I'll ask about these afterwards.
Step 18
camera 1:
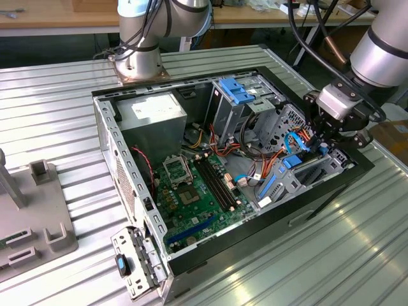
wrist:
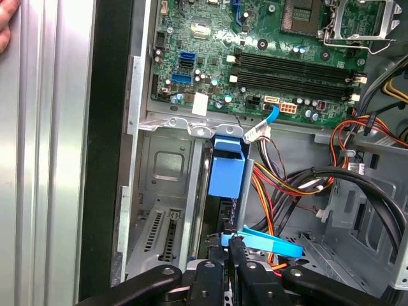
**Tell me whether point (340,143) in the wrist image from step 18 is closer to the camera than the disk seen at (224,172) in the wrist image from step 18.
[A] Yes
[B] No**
[B]

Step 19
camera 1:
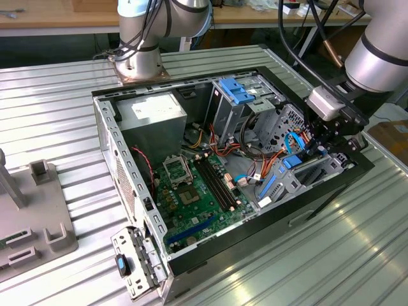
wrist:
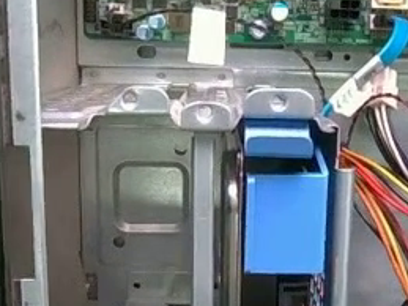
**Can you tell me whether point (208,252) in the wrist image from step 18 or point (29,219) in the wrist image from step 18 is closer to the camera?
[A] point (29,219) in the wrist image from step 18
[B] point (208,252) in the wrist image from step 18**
[B]

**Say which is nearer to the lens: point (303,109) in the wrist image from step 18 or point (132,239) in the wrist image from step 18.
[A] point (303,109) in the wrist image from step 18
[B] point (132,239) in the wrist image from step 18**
[B]

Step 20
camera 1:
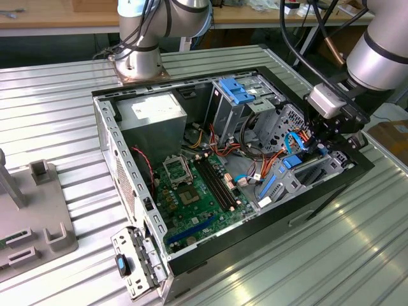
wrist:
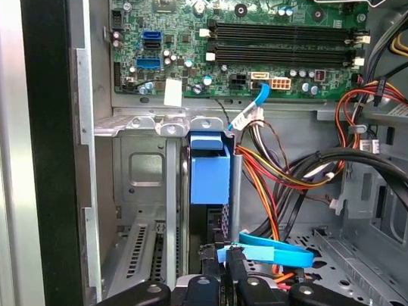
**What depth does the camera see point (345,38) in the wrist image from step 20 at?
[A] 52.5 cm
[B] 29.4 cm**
[B]

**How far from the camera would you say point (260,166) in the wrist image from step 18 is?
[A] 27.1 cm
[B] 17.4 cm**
[A]

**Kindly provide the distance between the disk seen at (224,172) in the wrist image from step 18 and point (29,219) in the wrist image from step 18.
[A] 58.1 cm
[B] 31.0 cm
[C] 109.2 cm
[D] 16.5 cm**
[B]

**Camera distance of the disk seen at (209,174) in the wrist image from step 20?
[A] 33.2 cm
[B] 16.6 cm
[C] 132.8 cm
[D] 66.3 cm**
[B]

